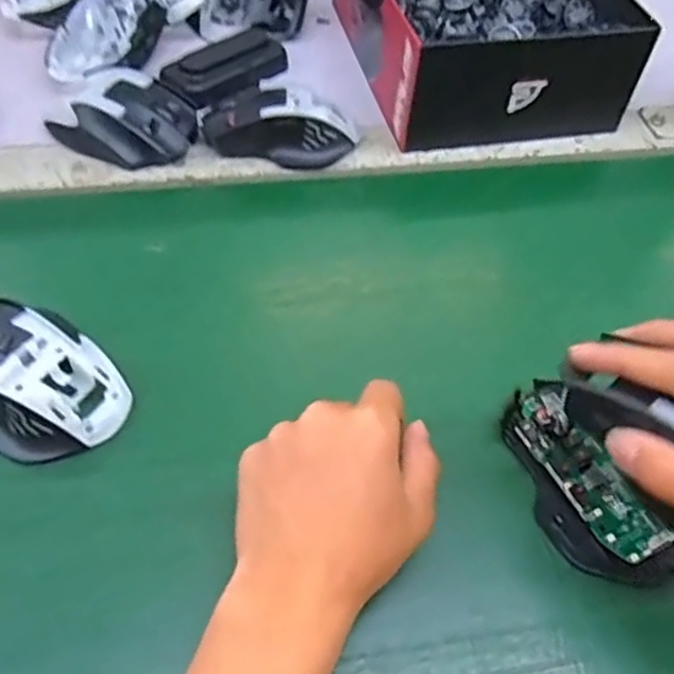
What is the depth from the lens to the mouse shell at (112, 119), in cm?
52.2
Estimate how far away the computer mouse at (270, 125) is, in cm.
53.0
